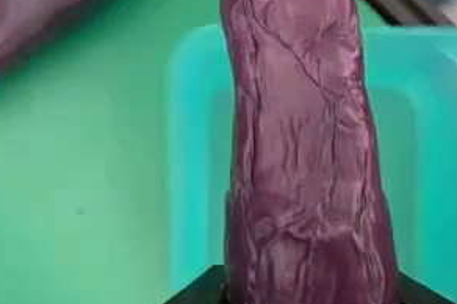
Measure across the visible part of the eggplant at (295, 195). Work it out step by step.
Real size ≈ 2.6 cm
Opposite edges: (229, 195), (384, 195)
Size in the image = 384 − 229 = 155 px
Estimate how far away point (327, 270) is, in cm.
8.0
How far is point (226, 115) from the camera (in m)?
0.257
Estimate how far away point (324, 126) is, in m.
0.086
